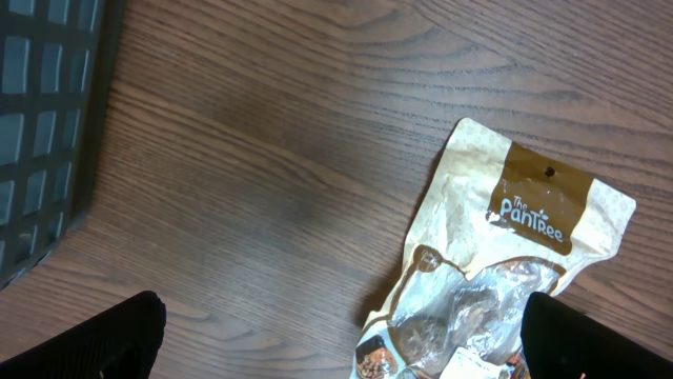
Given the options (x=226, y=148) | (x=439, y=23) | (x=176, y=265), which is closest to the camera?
(x=439, y=23)

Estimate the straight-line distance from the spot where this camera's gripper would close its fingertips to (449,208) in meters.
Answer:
0.178

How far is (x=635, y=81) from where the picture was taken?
24.2 centimetres

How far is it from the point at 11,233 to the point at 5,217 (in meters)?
0.013

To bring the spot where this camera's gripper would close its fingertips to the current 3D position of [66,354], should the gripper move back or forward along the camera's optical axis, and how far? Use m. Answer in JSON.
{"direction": "back", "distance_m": 0.034}

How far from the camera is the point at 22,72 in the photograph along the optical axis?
162 millimetres

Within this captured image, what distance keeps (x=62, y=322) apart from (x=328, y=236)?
0.847 ft

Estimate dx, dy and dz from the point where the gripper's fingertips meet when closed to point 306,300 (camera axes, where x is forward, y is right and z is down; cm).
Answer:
(19.8, -2.7, 6.0)

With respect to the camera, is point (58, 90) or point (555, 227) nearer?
point (58, 90)

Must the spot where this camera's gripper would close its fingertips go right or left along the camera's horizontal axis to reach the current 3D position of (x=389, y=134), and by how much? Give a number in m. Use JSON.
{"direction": "right", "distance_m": 0.039}

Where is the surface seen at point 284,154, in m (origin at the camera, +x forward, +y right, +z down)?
(0.262, -0.042, -0.028)

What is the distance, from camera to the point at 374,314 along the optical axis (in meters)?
0.272

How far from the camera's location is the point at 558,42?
23.7 cm

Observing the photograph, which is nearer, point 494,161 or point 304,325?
point 494,161

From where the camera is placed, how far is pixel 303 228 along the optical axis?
27.7 cm

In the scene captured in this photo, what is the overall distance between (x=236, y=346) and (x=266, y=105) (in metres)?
0.215

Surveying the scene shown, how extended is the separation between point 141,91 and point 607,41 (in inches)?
13.26

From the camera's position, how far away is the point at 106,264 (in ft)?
0.953

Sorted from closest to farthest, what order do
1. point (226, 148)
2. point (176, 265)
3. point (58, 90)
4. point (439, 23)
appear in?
point (58, 90) → point (439, 23) → point (226, 148) → point (176, 265)

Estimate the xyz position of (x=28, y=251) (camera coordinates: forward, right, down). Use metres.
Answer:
(0.206, -0.190, 0.037)

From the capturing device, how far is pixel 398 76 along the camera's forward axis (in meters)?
0.246

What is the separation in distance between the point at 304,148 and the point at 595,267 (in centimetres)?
25.6

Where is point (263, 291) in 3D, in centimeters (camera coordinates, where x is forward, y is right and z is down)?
(29.2, -6.5, 8.6)

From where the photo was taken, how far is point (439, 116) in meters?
0.252

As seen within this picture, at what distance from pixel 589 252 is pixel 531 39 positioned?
0.530ft

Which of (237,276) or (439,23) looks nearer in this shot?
(439,23)

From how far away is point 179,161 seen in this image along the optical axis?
26.6cm
